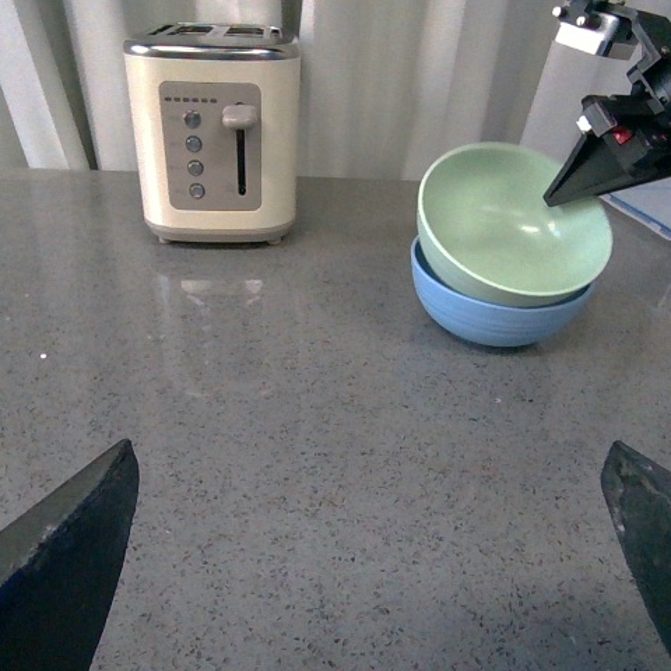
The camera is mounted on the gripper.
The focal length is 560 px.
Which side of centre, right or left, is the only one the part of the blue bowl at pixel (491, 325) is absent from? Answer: left
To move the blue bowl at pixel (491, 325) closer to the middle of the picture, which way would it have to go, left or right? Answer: left
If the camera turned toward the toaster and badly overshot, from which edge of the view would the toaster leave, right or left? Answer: right
